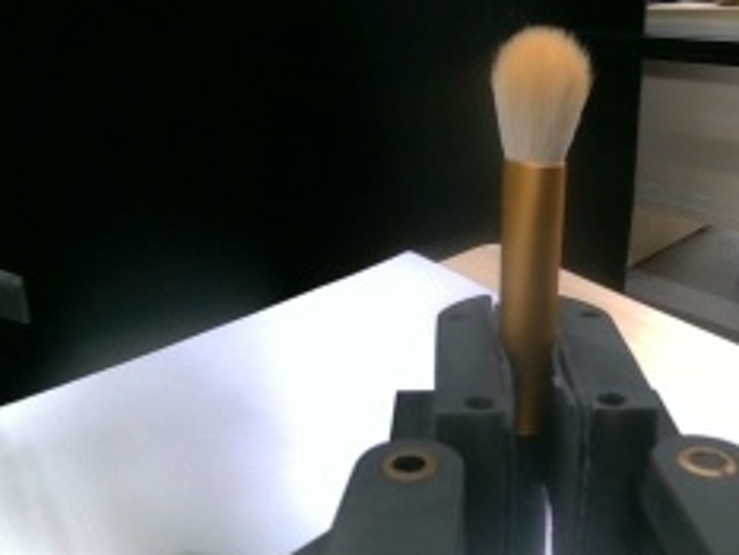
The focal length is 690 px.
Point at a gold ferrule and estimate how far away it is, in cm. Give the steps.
Position in the image: (531, 179)
Edges: (526, 432), (533, 163)
Apparent size = √((533 − 526)² + (432 − 163)²) = 269 px
True size ≈ 3.4 cm
Distance from the camera = focal length × true size ÷ apparent size = 690 × 3.4 ÷ 269 = 8.7 cm
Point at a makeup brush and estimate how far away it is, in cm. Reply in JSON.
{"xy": [540, 68], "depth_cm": 7.7}
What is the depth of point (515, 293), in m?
0.09
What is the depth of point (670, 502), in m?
0.06
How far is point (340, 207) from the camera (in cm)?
131.7
